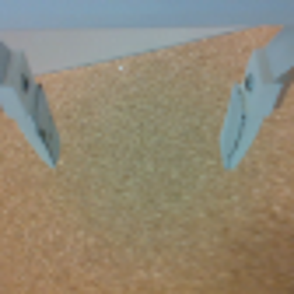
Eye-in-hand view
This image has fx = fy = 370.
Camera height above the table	31.1cm
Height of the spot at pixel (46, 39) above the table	4.9cm
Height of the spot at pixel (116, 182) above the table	0.0cm
